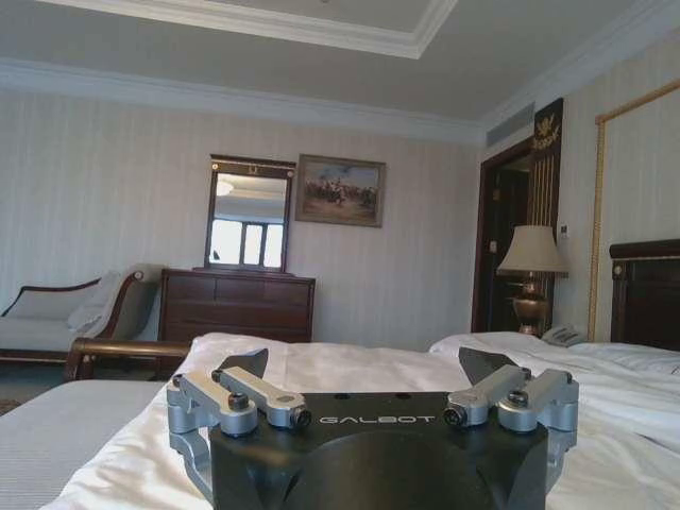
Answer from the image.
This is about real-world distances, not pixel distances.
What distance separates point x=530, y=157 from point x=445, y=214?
Approximately 0.88 m.

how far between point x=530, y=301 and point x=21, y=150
Approximately 4.08 m.

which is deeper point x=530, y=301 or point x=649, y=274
Point x=530, y=301.

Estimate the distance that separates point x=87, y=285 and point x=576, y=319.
Approximately 3.63 m.

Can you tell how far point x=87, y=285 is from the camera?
Approximately 3.39 m.

